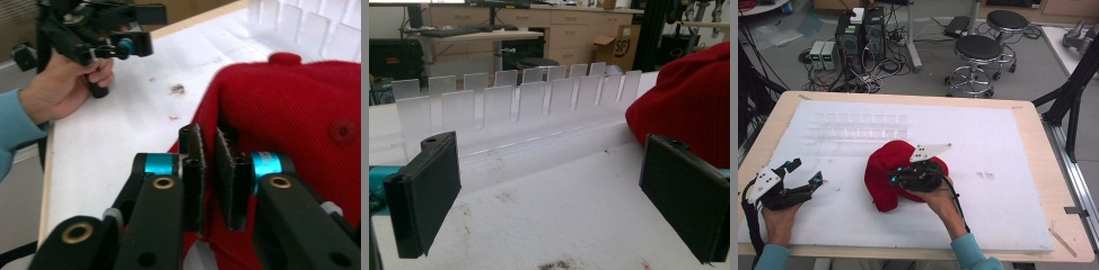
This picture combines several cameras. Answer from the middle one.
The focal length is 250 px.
From where the camera is, is point column 570, row 163 the more distant one compared to point column 720, row 27? Answer: No
What's the depth to point column 578, row 101 (metres)? Answer: 0.30 m
How far away from the viewer does point column 483, row 68 sit (metres)? Answer: 1.99 m
Between point column 720, row 27 and point column 573, row 39, how far is it (metres)? Answer: 1.38 m
Is the camera more than 1 m away from point column 523, row 13? Answer: Yes
Looking at this photo, would you say point column 573, row 39 is nearer to the camera than point column 390, row 47? Answer: No
What is the true 3D distance from point column 523, row 13 to point column 578, row 101 (metres)? Answer: 2.57 m
distance point column 570, row 163 and point column 390, row 47
[metres] Answer: 2.75 m
